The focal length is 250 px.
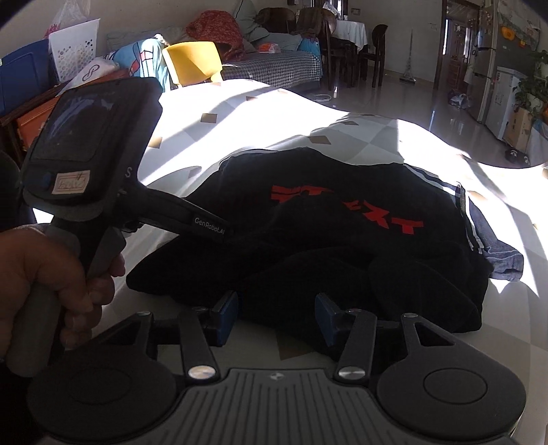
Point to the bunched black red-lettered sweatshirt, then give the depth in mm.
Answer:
(343, 240), 239 mm

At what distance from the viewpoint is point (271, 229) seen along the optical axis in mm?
249

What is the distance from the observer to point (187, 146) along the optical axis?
1.815 feet

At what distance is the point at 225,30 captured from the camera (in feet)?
3.648

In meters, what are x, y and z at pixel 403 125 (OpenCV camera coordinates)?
(0.401, -0.354, 0.670)

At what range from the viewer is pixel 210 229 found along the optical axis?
17.8 centimetres

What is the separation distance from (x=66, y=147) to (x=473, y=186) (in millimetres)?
692

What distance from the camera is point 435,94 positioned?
2811mm

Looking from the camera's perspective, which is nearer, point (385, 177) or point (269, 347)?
point (269, 347)

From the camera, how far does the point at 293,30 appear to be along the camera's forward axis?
1.783 meters

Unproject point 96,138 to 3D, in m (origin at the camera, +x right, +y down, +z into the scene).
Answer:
(-0.089, -0.050, 0.097)

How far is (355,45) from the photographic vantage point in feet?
6.330

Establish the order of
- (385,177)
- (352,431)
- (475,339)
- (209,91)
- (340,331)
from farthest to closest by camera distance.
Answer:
1. (209,91)
2. (385,177)
3. (475,339)
4. (340,331)
5. (352,431)

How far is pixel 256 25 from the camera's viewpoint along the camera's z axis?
166.6 centimetres

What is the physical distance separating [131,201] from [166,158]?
17.78 inches

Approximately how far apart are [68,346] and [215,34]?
157.2 centimetres

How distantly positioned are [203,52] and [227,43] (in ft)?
1.244

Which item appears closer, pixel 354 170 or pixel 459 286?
pixel 459 286
